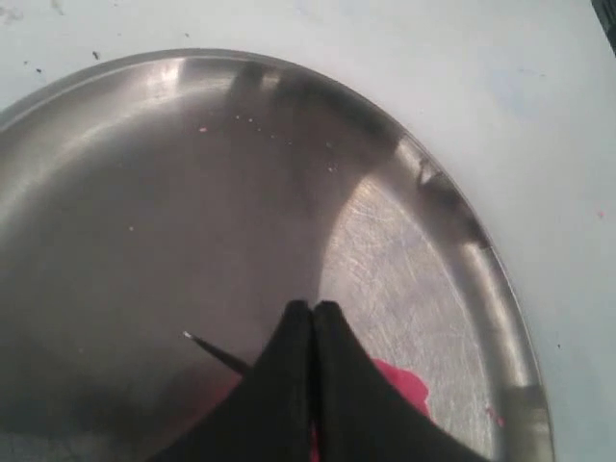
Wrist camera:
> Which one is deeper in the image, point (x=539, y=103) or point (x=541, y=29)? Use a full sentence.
Of point (x=541, y=29) and point (x=539, y=103), the one sitting further away is point (x=541, y=29).
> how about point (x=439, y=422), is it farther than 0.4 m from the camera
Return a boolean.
false
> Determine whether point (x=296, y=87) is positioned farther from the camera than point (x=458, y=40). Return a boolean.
false
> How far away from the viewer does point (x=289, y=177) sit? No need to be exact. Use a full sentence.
In this image, the depth of point (x=289, y=177) is roughly 0.19 m.
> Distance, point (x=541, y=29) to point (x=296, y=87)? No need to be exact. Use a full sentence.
The distance of point (x=541, y=29) from point (x=296, y=87) is about 0.34 m.
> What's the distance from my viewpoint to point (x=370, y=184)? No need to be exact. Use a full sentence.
The range from the camera to point (x=370, y=184) is 0.22 m.
